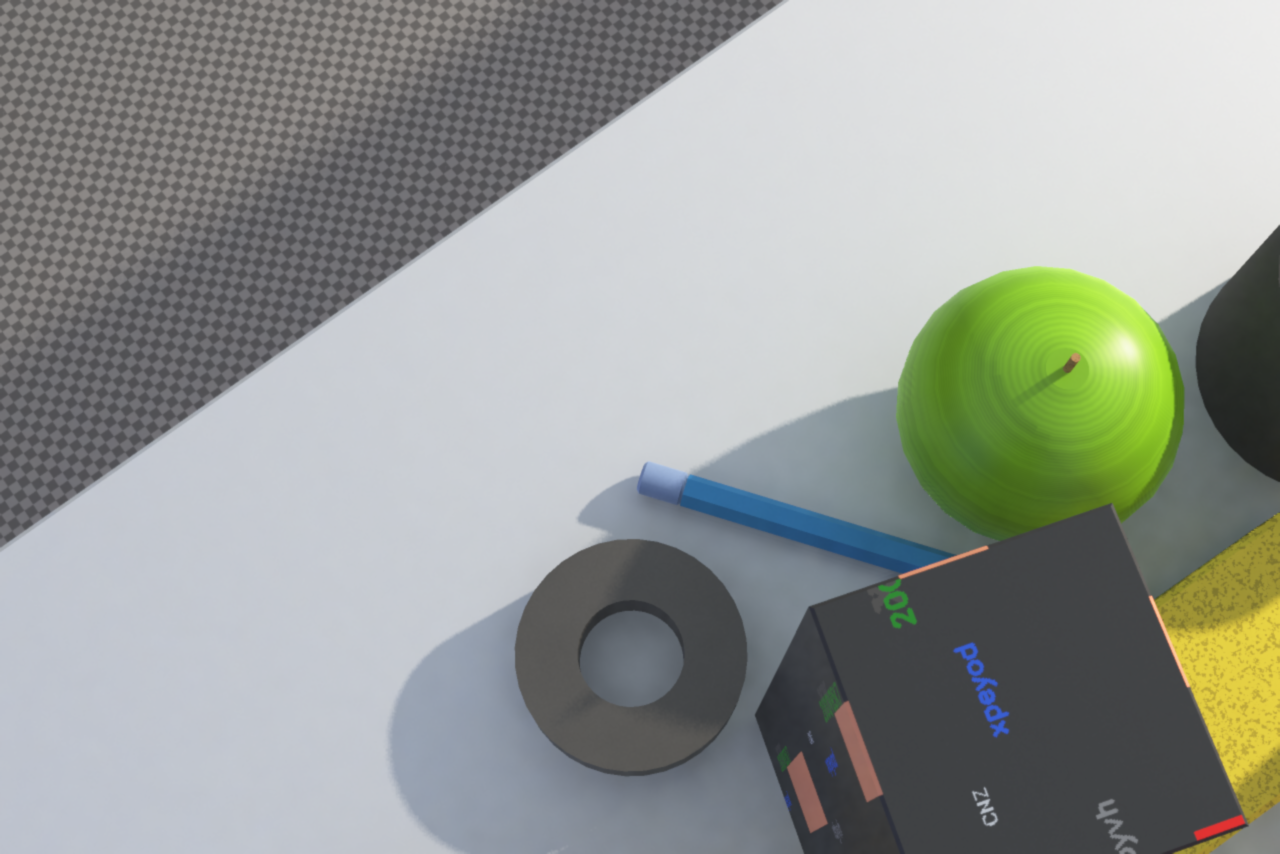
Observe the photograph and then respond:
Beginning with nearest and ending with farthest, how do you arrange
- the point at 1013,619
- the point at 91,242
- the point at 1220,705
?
the point at 1013,619 → the point at 1220,705 → the point at 91,242

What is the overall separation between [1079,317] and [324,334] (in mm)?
239

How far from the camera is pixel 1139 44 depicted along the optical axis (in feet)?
1.974

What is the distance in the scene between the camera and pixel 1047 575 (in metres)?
0.354

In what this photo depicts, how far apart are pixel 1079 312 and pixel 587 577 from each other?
164 millimetres

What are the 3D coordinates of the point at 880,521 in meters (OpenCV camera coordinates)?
(0.076, 0.030, 0.558)

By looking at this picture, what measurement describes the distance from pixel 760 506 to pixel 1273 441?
0.157 meters

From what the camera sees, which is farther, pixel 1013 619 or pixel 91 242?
pixel 91 242

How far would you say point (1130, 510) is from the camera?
0.509 meters

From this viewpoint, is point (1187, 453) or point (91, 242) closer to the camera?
point (1187, 453)

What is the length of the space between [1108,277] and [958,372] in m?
0.107

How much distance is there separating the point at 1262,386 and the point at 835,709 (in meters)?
0.225

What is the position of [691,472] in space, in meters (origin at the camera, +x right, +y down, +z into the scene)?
(0.016, 0.014, 0.563)

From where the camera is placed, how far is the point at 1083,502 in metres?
0.496

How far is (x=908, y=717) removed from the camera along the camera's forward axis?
34.6 centimetres

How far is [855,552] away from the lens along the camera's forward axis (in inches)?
21.54

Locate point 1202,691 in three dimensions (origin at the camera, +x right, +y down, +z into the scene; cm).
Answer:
(16.0, 7.5, 50.2)

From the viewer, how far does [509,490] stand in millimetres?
561

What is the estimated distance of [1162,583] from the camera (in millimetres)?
552

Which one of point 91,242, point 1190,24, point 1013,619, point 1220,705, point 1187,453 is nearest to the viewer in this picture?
point 1013,619

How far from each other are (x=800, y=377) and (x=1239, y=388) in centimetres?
13.5

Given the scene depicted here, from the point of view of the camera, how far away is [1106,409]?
1.605 feet
